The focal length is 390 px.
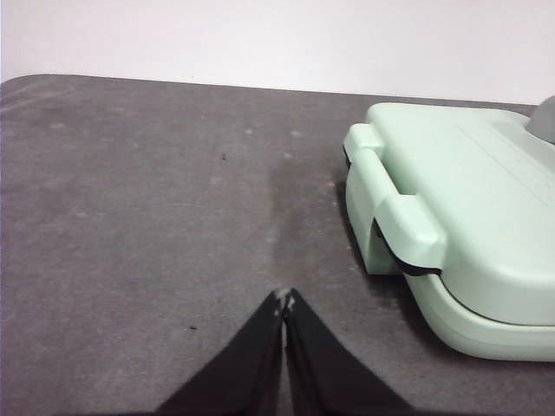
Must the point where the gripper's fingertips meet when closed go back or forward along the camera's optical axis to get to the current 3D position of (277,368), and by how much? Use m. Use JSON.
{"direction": "back", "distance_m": 0.017}

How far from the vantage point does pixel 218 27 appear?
2.098 ft

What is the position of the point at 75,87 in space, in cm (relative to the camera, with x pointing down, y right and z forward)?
(-18.7, -32.3, 61.4)

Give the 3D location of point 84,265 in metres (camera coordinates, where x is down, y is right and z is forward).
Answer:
(0.042, -0.146, 0.290)

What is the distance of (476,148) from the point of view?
31.0cm

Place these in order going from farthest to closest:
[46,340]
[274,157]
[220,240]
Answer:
[274,157] > [220,240] > [46,340]

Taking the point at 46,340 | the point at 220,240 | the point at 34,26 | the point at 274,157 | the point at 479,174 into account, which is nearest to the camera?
the point at 46,340

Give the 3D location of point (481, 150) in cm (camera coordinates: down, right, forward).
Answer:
(-4.5, 15.3, 30.7)

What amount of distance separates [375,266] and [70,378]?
209 millimetres

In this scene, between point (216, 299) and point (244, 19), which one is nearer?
point (216, 299)

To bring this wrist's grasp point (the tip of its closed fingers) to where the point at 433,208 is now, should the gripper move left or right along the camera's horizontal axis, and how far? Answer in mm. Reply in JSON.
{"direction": "right", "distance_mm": 90}

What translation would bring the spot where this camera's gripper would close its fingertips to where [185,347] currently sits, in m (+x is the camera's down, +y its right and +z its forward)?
(0.055, -0.061, 0.116)

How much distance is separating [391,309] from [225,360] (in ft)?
0.717

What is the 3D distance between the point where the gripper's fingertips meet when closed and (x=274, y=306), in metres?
0.017

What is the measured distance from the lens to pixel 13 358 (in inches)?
8.82

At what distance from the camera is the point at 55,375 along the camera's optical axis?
0.714 feet

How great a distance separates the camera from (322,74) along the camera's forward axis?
2.271ft

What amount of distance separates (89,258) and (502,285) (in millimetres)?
273

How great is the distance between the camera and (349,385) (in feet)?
0.237

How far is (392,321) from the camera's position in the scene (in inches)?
10.59

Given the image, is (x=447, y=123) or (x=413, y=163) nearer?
(x=413, y=163)

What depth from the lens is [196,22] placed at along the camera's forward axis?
633 mm

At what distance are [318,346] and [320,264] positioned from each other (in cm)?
22.8

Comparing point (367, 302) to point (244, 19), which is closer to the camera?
point (367, 302)

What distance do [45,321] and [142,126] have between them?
32.2cm

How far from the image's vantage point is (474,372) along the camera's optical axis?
24.1 cm

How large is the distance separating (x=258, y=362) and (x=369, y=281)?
0.232 metres
